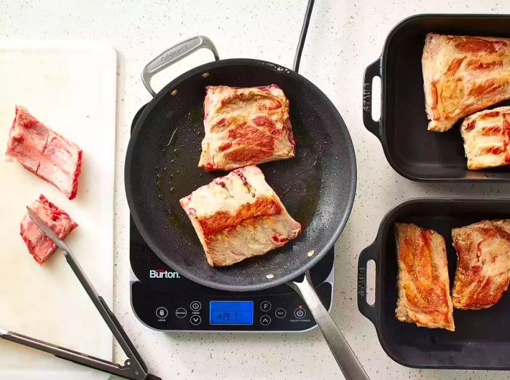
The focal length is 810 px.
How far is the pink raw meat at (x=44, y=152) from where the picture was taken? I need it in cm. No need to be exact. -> 115 centimeters
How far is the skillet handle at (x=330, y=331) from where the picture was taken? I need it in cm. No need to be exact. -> 106 centimeters
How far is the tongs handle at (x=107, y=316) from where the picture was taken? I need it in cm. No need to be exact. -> 114 centimeters
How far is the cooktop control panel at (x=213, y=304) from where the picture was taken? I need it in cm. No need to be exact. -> 116 centimeters
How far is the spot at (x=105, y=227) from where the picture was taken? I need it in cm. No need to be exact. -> 117 centimeters
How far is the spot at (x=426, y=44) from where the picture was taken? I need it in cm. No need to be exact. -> 115 centimeters
